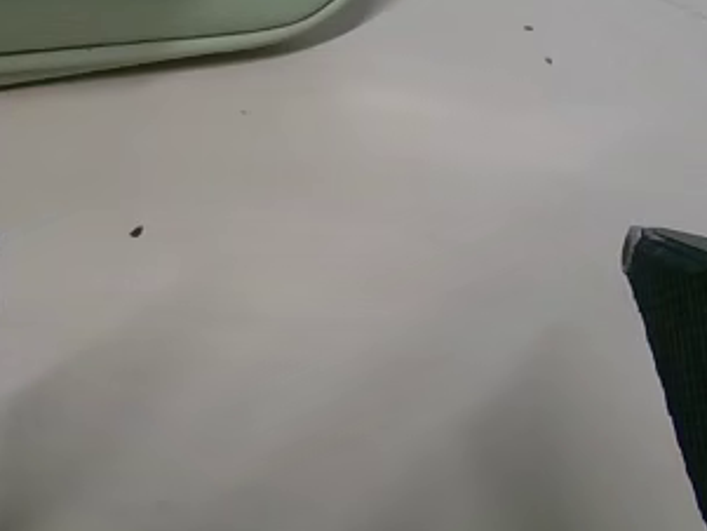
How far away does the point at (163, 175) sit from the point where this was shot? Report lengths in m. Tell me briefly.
Along the camera's viewing axis, the point at (163, 175) is 0.177 m out.
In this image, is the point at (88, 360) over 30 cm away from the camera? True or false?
False.
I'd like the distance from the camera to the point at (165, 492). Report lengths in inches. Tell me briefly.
The distance between the lens and the point at (165, 492) is 5.2 in.
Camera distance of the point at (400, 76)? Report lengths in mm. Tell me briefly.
Looking through the camera, the point at (400, 76) is about 217 mm away.
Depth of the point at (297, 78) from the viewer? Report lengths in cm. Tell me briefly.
Looking through the camera, the point at (297, 78) is about 20.7 cm away.
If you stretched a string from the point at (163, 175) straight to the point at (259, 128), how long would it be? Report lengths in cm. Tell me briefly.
Between the point at (163, 175) and the point at (259, 128), the distance is 2.6 cm.
